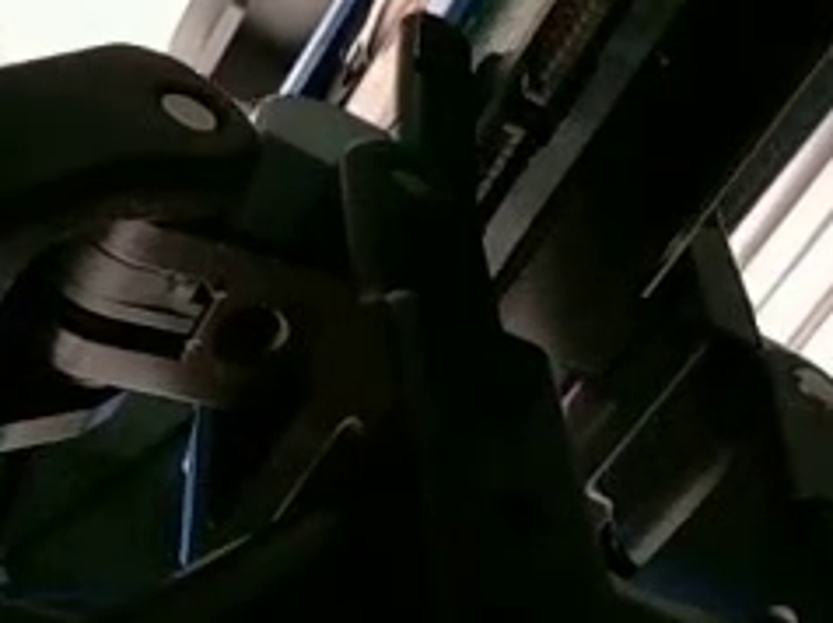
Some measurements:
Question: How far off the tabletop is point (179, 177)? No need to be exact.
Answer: Approximately 35 cm

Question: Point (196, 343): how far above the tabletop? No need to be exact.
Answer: Approximately 36 cm

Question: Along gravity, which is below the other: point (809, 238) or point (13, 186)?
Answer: Point (809, 238)

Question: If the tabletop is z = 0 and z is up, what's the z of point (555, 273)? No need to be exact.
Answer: Approximately 34 cm

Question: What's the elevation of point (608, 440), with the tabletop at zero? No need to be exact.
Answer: Approximately 34 cm

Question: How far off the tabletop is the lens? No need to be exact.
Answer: Approximately 45 cm

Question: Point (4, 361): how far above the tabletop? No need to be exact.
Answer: Approximately 36 cm

